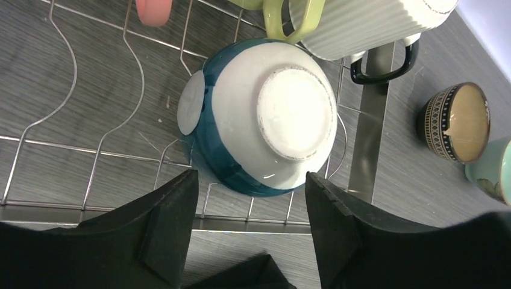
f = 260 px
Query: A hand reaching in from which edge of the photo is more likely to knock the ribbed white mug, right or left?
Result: right
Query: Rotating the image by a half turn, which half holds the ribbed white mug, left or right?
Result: left
